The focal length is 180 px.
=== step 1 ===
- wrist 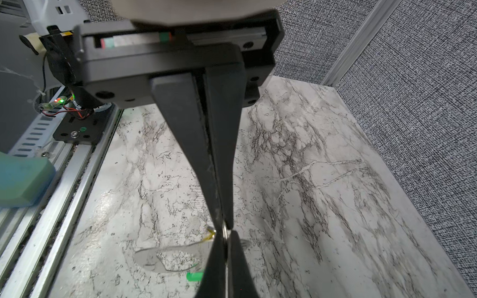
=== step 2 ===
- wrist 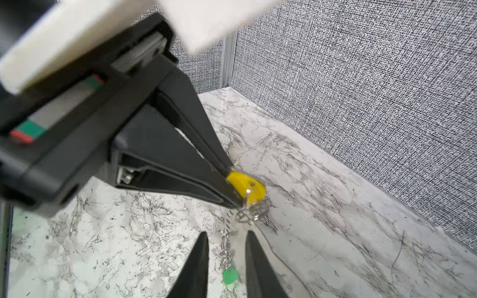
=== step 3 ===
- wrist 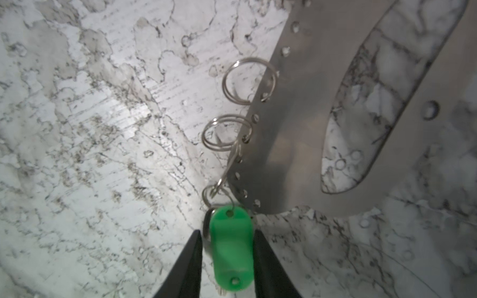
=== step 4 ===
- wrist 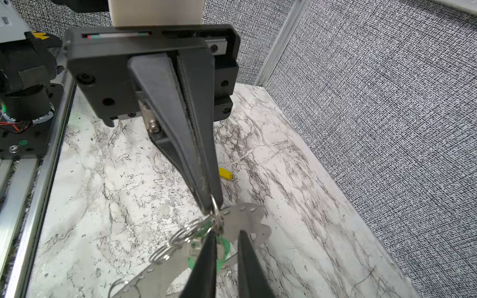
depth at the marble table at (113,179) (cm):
32.7
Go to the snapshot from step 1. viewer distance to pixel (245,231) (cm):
31.7
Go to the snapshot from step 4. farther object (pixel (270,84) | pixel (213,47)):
pixel (270,84)
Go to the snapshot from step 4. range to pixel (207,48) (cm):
10.2
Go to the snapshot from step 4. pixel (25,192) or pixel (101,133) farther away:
pixel (101,133)
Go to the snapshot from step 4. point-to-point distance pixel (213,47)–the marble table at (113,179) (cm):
32.3
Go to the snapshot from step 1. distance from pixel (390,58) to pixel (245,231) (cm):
67.3
